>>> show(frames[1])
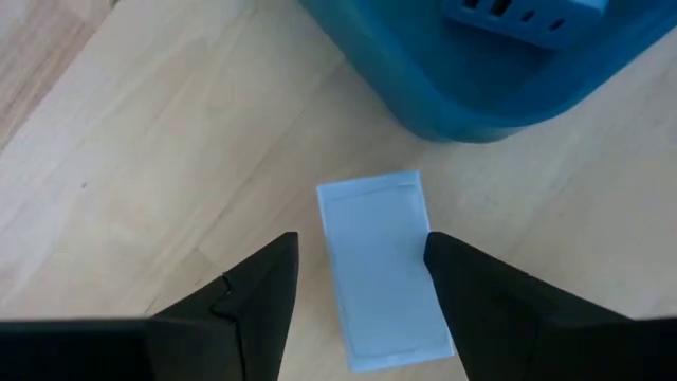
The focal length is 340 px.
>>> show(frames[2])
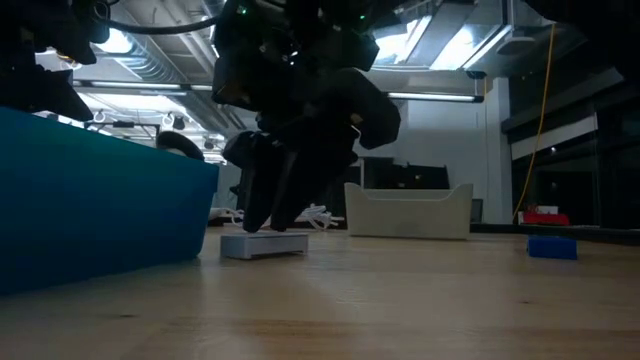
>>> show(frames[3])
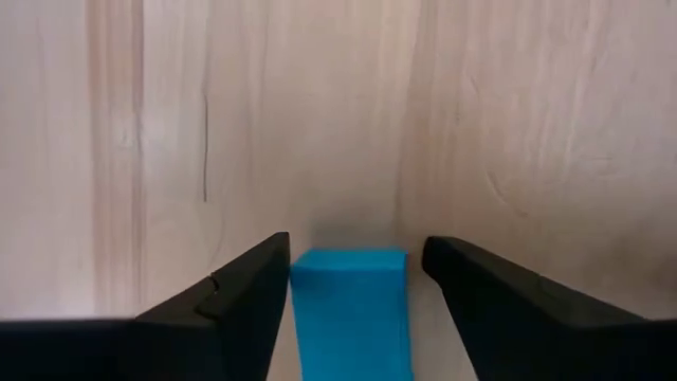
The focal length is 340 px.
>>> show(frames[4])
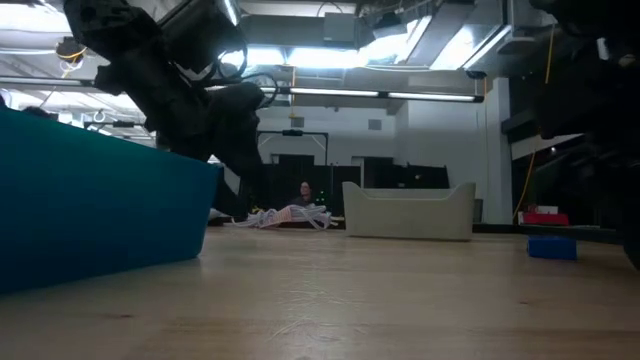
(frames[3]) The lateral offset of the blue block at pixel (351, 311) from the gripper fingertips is 7 mm left.
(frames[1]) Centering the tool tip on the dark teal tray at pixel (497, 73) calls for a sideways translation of 49 mm right.
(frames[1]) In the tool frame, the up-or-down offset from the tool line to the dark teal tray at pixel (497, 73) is 51 mm up.
